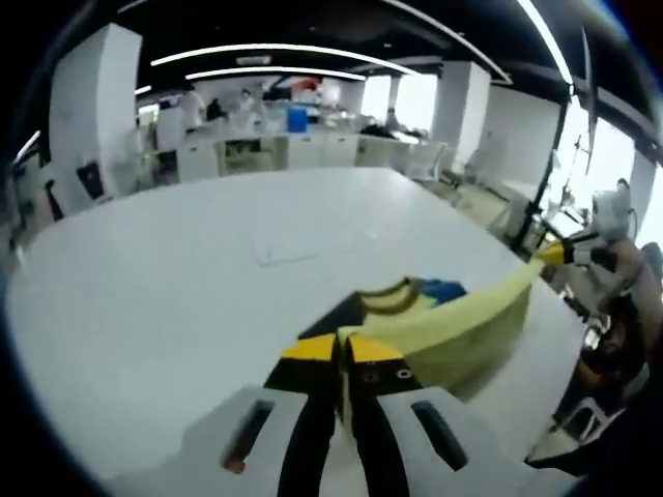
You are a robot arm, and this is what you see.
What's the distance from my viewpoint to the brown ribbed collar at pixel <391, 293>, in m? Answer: Approximately 0.392 meters
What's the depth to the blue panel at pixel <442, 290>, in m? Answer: Approximately 0.405 meters
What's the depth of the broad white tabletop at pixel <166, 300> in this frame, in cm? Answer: Approximately 30.8 centimeters
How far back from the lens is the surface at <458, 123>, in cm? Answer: Approximately 326.4 centimeters
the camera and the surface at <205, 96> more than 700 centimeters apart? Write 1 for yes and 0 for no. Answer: 0
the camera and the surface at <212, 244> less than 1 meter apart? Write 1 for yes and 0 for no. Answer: 1
